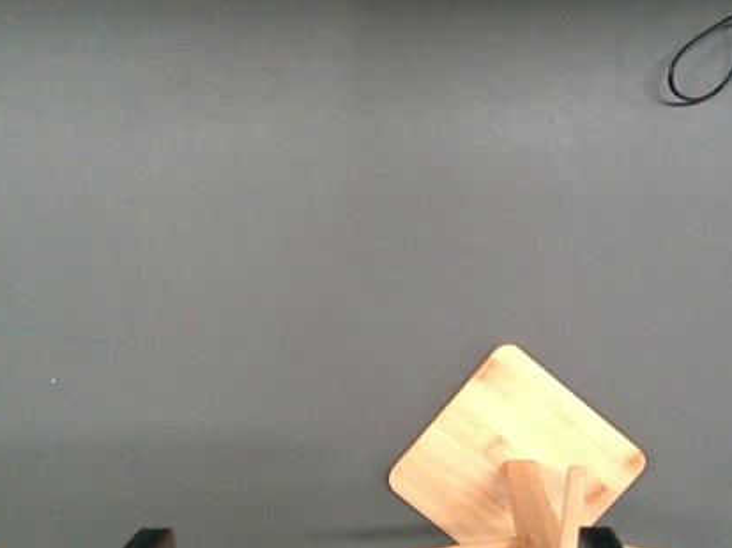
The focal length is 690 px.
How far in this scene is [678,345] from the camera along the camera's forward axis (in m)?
0.557

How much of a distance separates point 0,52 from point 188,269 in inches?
9.44

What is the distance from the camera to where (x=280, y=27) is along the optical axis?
0.577 meters

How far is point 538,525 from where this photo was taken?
442mm

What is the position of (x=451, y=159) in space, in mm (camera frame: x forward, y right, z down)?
(568, 71, -94)

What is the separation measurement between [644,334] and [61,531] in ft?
1.785

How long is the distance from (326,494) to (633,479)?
0.266m

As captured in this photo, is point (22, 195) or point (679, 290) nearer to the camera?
point (679, 290)

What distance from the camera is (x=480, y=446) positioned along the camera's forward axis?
572 mm

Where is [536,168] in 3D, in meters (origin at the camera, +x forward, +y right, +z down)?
(0.562, 0.141, -0.086)

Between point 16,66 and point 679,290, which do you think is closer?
point 679,290

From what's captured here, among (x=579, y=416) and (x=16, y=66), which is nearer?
(x=579, y=416)

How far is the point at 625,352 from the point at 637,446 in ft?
0.270

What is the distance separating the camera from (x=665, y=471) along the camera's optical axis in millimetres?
563

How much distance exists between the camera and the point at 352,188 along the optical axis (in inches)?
22.74

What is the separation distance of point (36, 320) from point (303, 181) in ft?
0.870

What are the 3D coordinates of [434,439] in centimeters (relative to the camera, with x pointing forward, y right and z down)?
(57.5, 5.8, 14.1)

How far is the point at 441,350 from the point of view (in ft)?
1.894

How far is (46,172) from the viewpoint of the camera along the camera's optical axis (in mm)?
603

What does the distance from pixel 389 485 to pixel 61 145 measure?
15.91 inches

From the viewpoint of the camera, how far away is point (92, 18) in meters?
0.592
